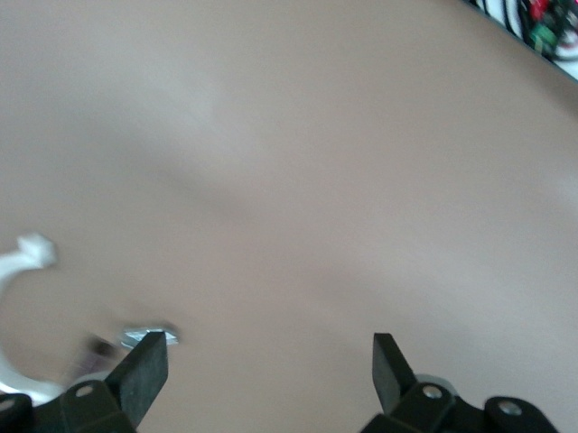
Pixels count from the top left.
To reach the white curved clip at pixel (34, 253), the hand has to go left.
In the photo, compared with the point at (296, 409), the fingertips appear higher.
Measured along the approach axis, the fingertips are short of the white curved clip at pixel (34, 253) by 22.9 cm.
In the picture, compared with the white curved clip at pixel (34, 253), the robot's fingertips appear lower.
